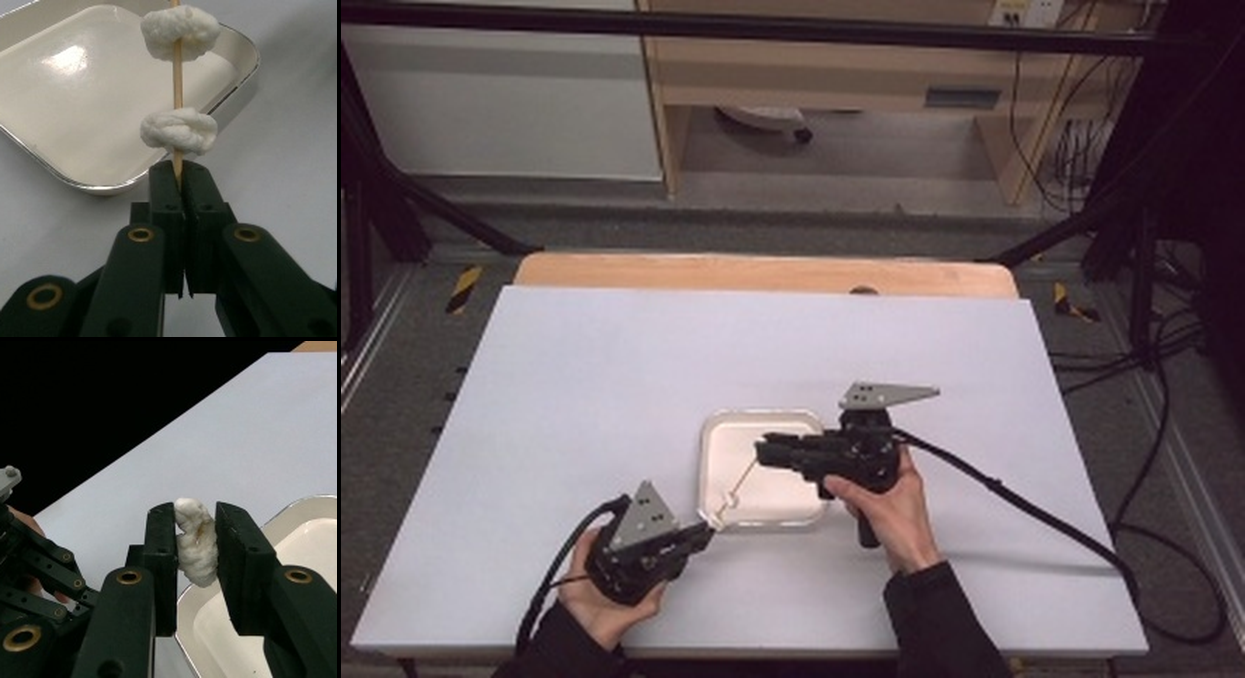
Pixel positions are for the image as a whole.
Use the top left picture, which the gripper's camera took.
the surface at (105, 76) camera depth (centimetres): 19.1
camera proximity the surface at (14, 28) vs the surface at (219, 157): surface at (219, 157)
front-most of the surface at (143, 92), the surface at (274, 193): surface at (274, 193)
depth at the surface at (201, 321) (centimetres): 11.9
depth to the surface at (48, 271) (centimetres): 12.2
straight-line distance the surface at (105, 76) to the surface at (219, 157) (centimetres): 8.9
